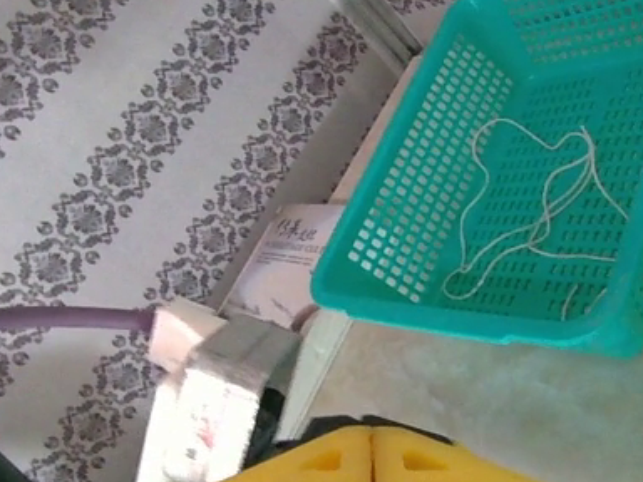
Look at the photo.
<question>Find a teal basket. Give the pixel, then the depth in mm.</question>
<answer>(498, 323), 371 mm</answer>
